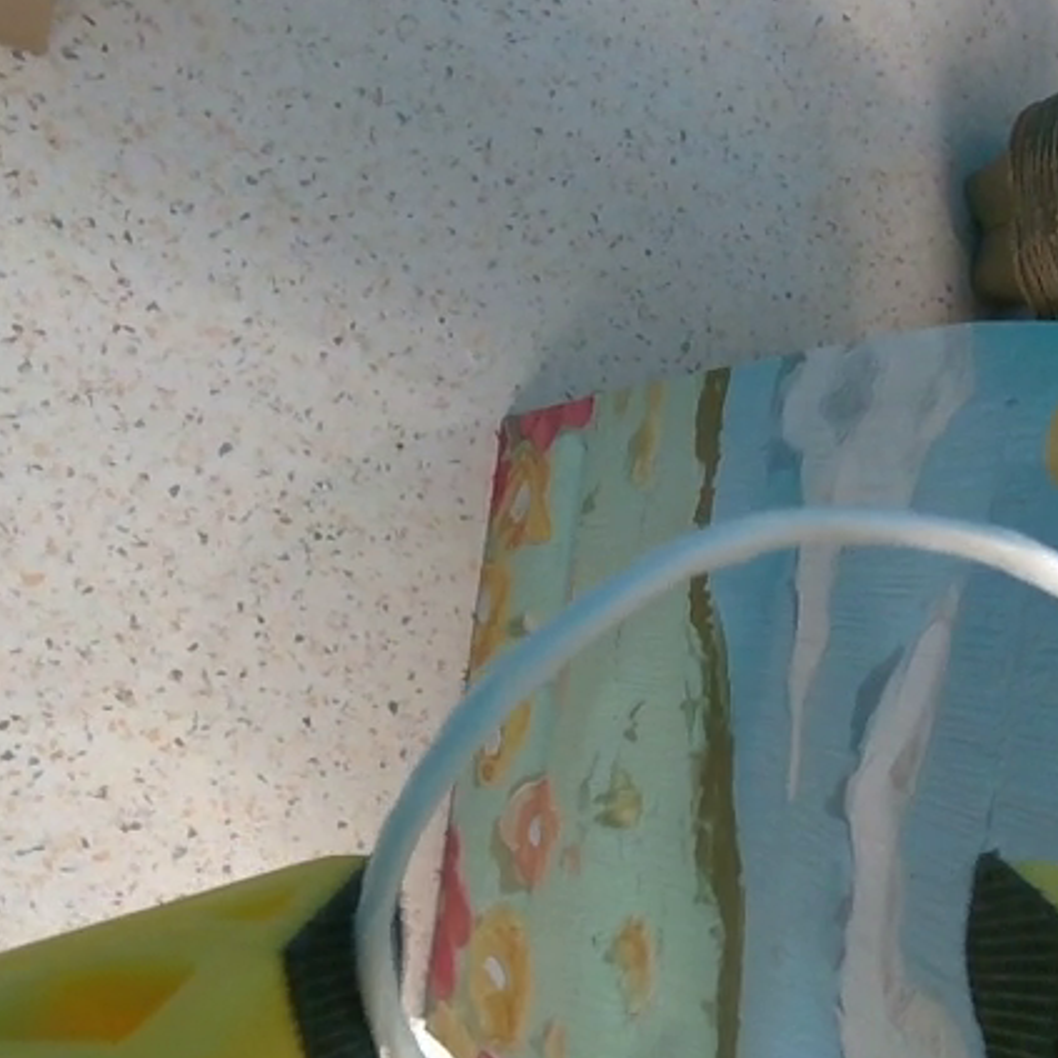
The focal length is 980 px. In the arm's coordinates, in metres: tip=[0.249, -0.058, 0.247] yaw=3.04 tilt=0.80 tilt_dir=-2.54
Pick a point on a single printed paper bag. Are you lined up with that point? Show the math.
Single printed paper bag: pixel (946, 701)
Where the gripper would land if lowered vertically: (181, 675)
Error right in the image ≈ 0.071 m
Error up in the image ≈ 0.010 m (measured parallel to the ground, though from here the point appears below the landing spot)
Image right, in the arm's axes = (cos(yaw), sin(yaw)) = (cos(3.04), sin(3.04)) = (-0.995, 0.101)
Image up, in the arm's axes = (-sin(yaw), cos(yaw)) = (-0.101, -0.995)
Move = error right · image right + error up · image up = 0.071 · (-0.995, 0.101) + 0.010 · (-0.101, -0.995) = (-0.072, -0.003) m
Target = tip + move = (0.249, -0.058) + (-0.072, -0.003) = (0.177, -0.061) m
Length of the move = √((-0.072)² + (-0.003)²) = 0.072 m
Lined up (within 0.02 m)? 0.072 ≥ 0.02, so no
